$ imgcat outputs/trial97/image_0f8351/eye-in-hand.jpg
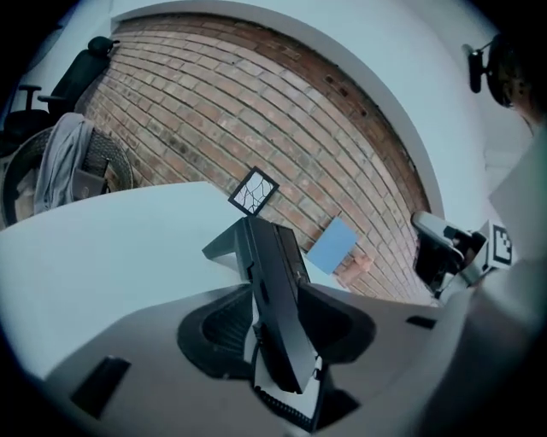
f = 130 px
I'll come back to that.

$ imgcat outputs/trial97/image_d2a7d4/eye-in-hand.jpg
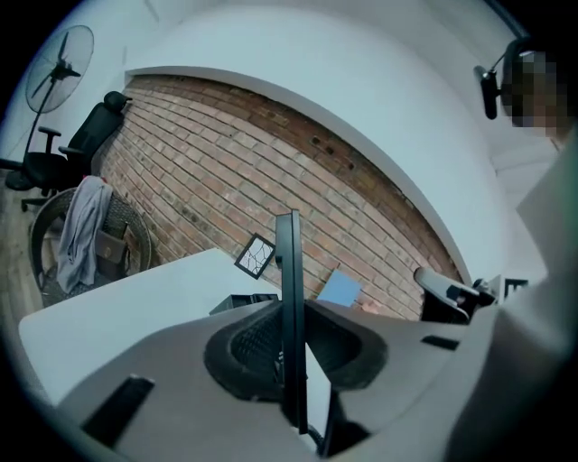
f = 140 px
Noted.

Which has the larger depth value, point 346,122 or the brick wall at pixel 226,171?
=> The brick wall at pixel 226,171
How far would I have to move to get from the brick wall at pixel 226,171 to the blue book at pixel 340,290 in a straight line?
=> 70.4 centimeters
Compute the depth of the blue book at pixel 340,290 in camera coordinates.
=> 54.1 centimeters
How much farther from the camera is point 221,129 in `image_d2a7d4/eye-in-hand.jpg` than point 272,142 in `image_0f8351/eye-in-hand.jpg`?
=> 10.2 centimeters
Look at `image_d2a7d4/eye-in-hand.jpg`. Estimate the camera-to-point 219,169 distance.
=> 51.8 centimeters
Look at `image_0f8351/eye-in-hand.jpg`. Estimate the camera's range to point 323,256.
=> 51.1 centimeters
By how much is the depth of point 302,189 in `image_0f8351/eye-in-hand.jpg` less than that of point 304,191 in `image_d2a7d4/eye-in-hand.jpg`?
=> 8.1 centimeters
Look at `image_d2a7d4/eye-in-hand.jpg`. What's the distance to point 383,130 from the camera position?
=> 40.5 centimeters
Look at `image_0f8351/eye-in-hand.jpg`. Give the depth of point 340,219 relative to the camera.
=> 49.2 centimeters
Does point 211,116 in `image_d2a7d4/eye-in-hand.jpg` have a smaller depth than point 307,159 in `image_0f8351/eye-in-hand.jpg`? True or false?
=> False
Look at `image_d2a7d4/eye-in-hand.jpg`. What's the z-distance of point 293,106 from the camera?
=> 46.4 centimeters
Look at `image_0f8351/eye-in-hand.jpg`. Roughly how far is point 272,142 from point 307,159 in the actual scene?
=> 13.7 centimeters
